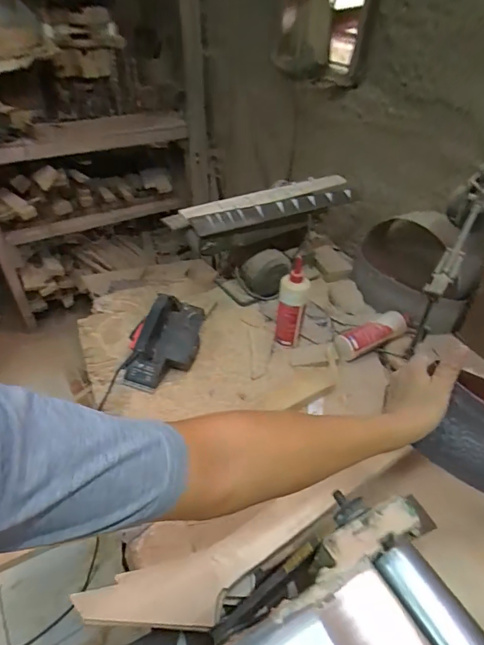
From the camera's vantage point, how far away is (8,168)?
1.495 metres

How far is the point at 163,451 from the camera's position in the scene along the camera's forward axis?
27.4 cm

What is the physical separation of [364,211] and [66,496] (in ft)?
4.294

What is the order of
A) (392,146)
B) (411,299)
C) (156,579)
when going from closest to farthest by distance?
1. (156,579)
2. (411,299)
3. (392,146)

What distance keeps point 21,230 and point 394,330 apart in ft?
4.885

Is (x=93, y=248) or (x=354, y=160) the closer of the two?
(x=354, y=160)

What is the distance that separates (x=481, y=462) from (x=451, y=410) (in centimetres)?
7.2

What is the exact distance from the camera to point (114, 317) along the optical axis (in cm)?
104.0

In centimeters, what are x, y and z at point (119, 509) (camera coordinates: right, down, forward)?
(-7.8, 11.9, 25.1)

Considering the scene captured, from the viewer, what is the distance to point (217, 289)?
113.1cm

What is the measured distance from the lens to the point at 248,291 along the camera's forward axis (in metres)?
1.118

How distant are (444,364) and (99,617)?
1.704 ft

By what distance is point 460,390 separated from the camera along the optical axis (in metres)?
0.479

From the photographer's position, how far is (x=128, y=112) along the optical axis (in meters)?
1.548

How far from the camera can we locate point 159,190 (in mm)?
1905

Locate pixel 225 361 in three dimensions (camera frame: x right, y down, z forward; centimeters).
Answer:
(-3.9, 9.3, 93.9)

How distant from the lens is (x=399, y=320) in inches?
39.22

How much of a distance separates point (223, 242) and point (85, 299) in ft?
4.634

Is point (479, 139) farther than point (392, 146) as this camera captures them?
No

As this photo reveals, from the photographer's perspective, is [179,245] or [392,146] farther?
[179,245]

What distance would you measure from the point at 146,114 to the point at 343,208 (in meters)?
0.883

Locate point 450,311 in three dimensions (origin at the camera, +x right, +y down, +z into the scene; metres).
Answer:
(0.542, -0.029, 1.028)

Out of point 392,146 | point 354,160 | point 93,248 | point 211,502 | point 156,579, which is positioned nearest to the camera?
point 211,502
